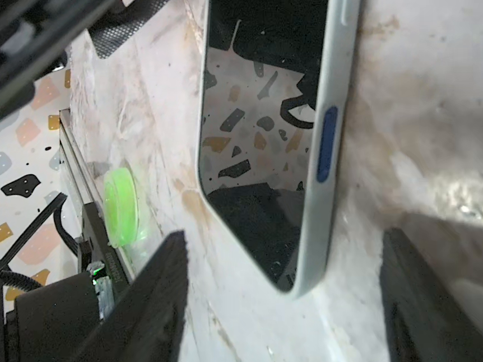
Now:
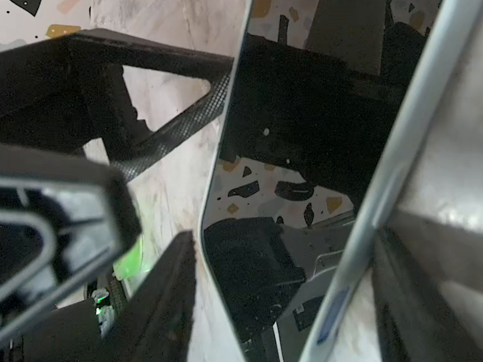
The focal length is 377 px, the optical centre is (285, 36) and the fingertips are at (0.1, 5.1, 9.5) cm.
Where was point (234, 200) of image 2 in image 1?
[226, 135]
